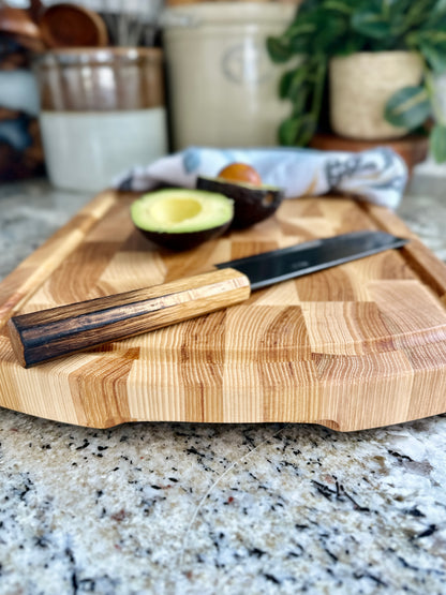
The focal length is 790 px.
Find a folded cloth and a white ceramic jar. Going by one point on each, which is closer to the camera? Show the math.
Folded cloth: at (284, 170), depth ≈ 86.5 cm
White ceramic jar: at (101, 114), depth ≈ 96.0 cm
Depths: 86.5 < 96.0
Closer to the camera: folded cloth
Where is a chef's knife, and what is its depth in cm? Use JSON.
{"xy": [179, 298], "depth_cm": 57.5}
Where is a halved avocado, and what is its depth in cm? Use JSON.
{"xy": [181, 217], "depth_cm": 72.5}
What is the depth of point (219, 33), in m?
0.981
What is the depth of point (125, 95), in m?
0.966
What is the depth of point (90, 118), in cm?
96.1
